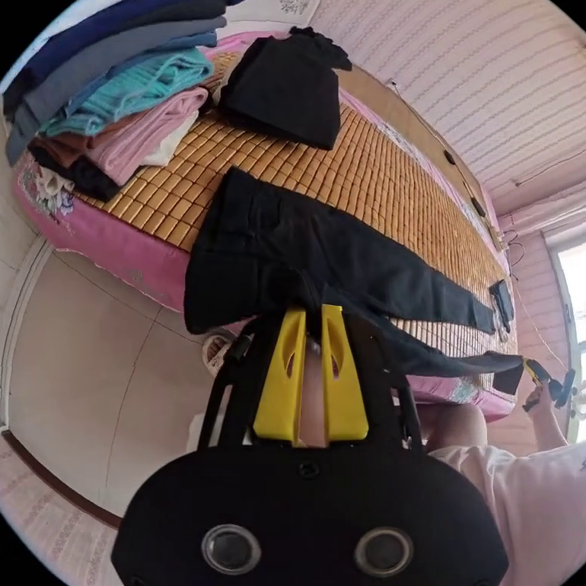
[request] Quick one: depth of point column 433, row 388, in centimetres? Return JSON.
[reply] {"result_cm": 45.8}
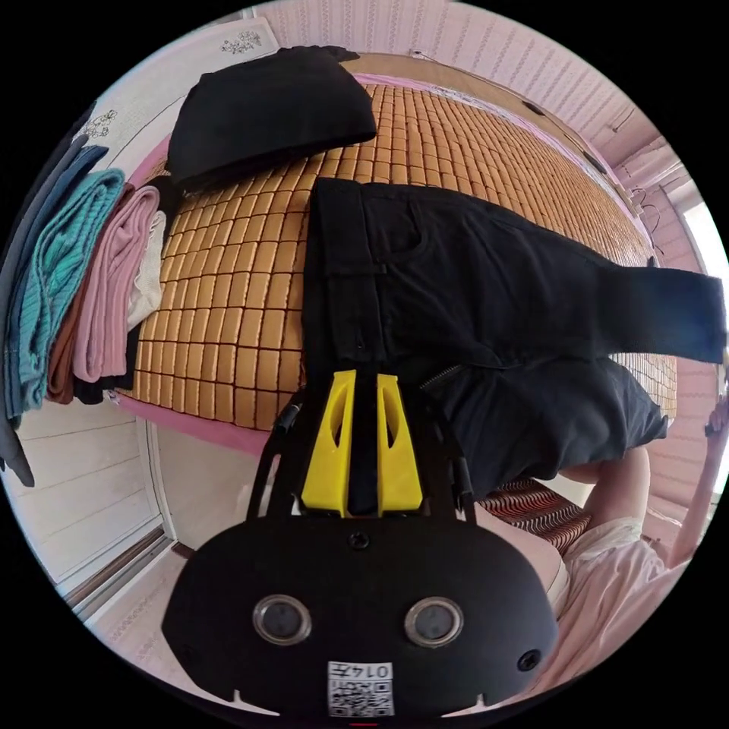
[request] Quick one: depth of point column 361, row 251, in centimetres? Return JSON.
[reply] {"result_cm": 18.2}
